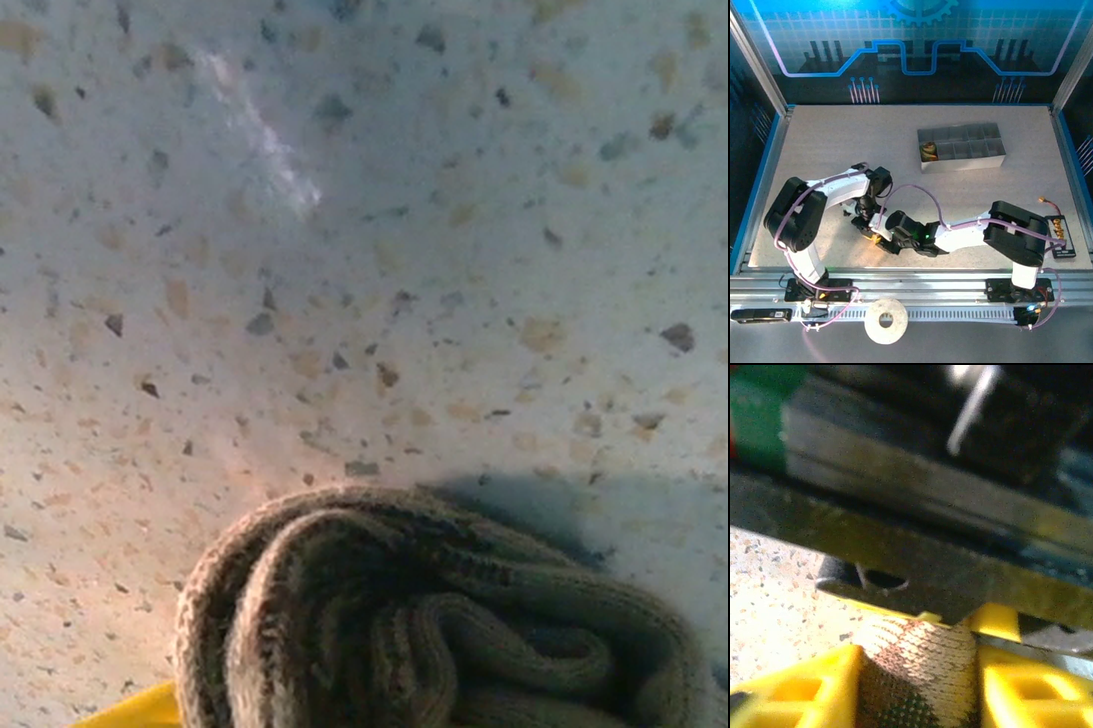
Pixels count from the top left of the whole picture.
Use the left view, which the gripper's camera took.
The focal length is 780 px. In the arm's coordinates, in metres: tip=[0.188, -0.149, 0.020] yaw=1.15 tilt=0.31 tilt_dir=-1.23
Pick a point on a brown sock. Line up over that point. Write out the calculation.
Brown sock: at (473, 637)
Where the gripper would land: (349, 623)
Offset right in the image ≈ 0.016 m
Offset up in the image ≈ 0.019 m
Image right, in the arm's axes = (cos(yaw), sin(yaw)) = (cos(1.15), sin(1.15)) = (0.408, 0.913)
Image up, in the arm's axes = (-sin(yaw), cos(yaw)) = (-0.913, 0.408)
Move = offset right · image right + offset up · image up = 0.016 · (0.408, 0.913) + 0.019 · (-0.913, 0.408) = (-0.011, 0.022) m
New position = tip + move = (0.188, -0.149) + (-0.011, 0.022) = (0.177, -0.127) m
Length of the move = √((-0.011)² + 0.022²) = 0.025 m
Lined up before the move (within 0.02 m)? 0.025 ≥ 0.02, so no
